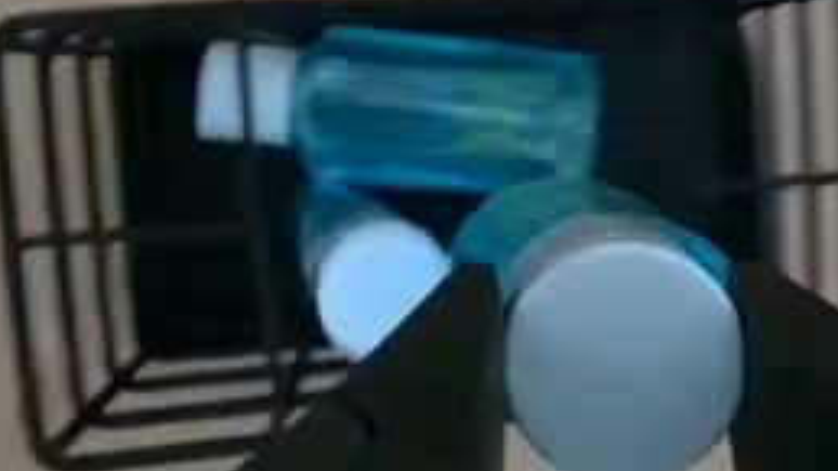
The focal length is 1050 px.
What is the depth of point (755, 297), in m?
0.09
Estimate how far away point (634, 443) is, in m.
0.09
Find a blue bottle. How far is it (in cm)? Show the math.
Location: (407, 108)
Endpoints: (200, 93), (595, 124)
Apparent size = sqrt((595 - 200)^2 + (124 - 93)^2) = 396 px
Physical size: about 9.0 cm
Depth = focal length * physical size / apparent size = 1050 * 9.0 / 396 = 23.9 cm
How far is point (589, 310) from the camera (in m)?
0.09
